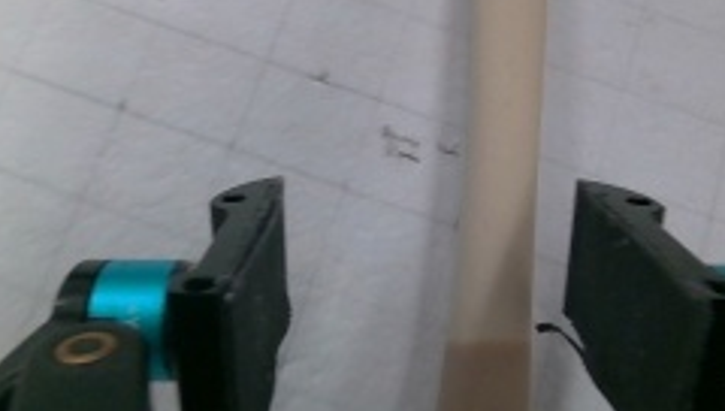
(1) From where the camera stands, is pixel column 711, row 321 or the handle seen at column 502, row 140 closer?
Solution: pixel column 711, row 321
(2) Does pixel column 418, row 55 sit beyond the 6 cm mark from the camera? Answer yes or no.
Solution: Yes
